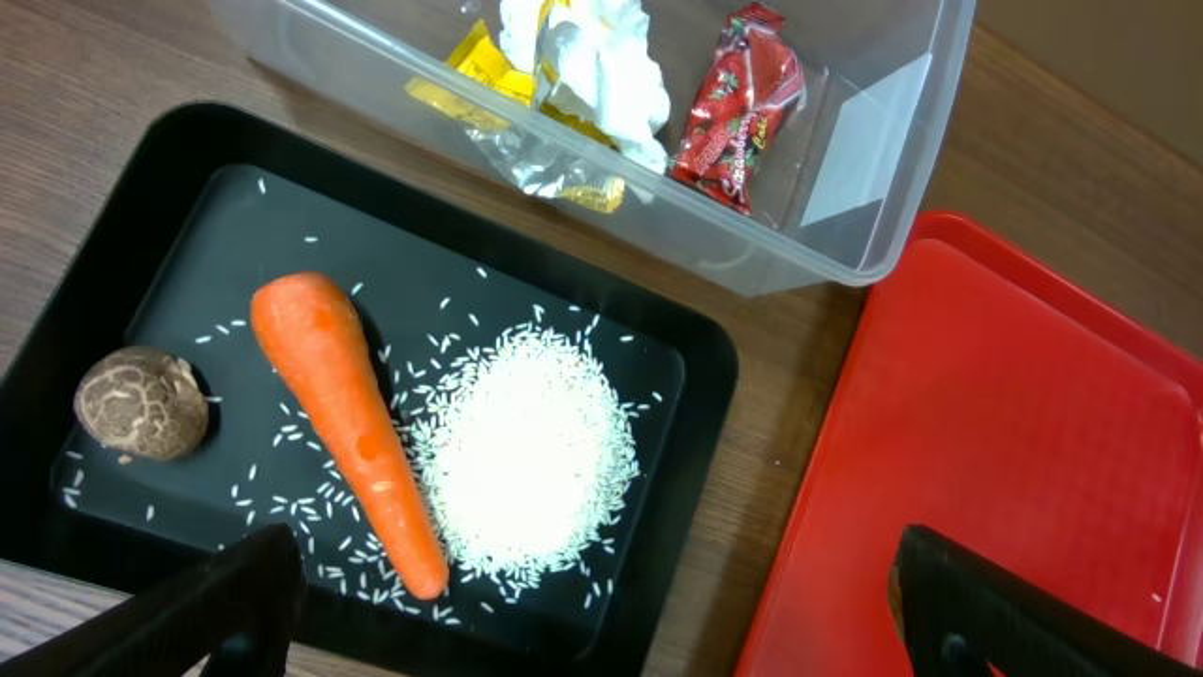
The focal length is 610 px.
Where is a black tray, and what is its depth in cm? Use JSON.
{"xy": [239, 207], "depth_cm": 27.7}
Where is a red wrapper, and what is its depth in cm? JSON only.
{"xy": [754, 83], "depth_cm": 32.0}
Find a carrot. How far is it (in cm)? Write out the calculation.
Pixel: (303, 311)
Edge pixels: (277, 278), (441, 548)
Size in pixels = √((441 − 277)² + (548 − 278)²) = 316 px
Real size ≈ 13.3 cm
Depth = focal length × real size ÷ size in pixels = 610 × 13.3 ÷ 316 = 25.7 cm
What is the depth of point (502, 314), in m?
0.302
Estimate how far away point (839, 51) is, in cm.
35.2
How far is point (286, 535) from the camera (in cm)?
9.2
